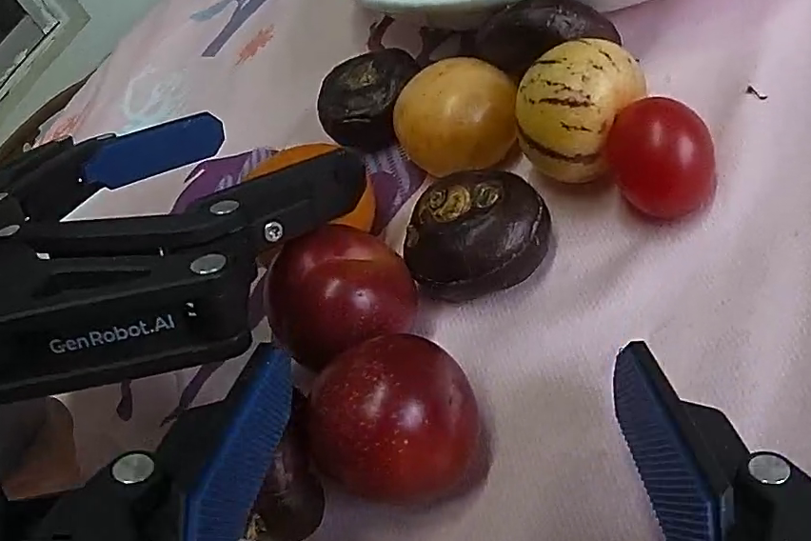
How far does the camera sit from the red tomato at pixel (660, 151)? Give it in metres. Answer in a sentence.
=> It's about 0.137 m away.
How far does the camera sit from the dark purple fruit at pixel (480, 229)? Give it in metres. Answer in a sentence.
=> It's about 0.149 m away.
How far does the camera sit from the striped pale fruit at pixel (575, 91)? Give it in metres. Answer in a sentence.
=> It's about 0.145 m away.
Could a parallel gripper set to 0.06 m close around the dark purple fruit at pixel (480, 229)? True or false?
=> True.
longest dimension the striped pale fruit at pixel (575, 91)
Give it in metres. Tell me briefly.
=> About 0.040 m, I think.
